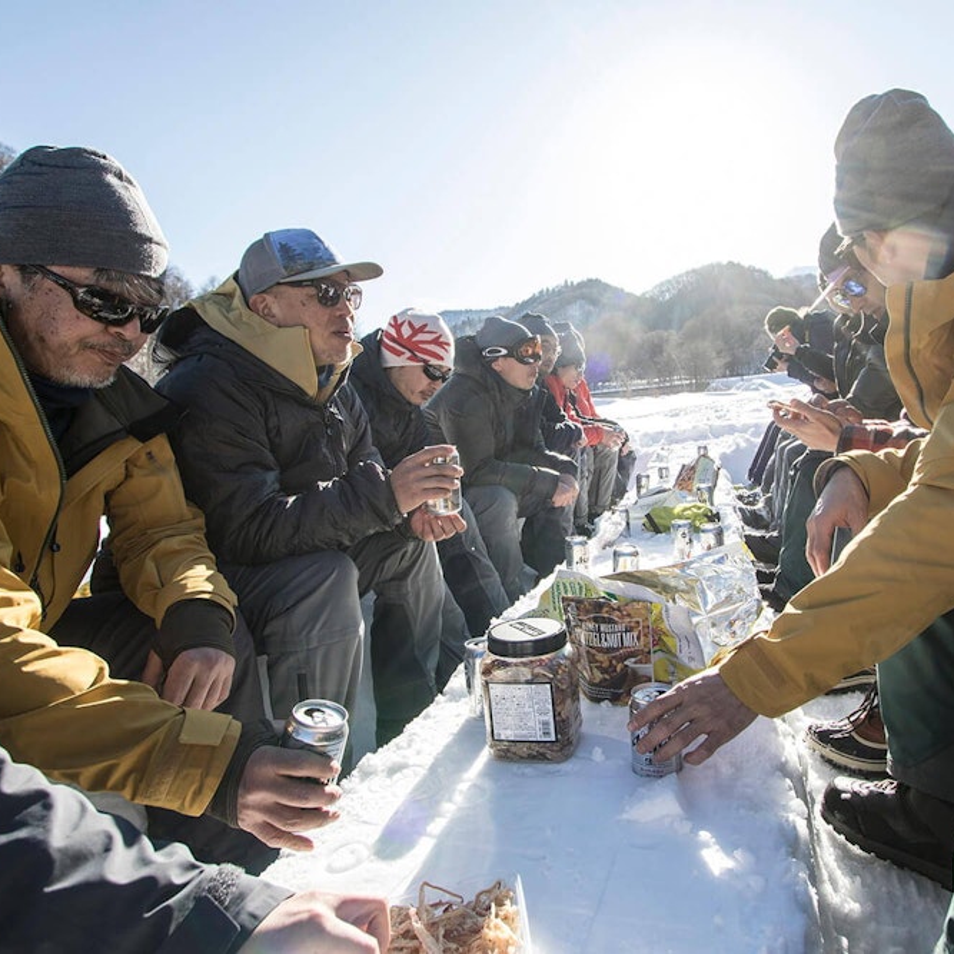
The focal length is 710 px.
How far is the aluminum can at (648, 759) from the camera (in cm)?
139.5
